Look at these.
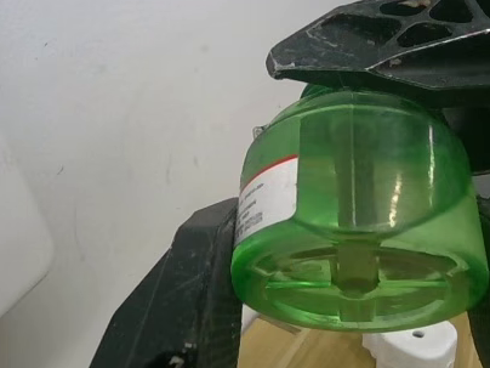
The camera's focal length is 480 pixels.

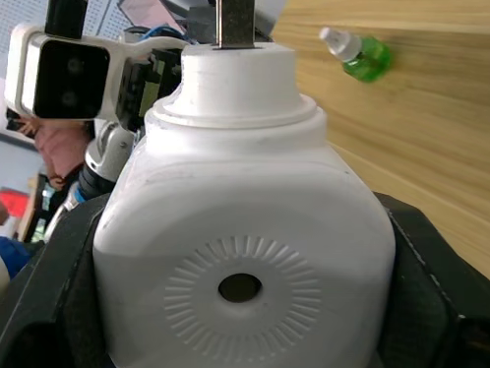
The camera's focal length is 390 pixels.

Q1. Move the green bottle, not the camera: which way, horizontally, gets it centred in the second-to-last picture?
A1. left

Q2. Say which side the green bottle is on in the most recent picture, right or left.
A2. right

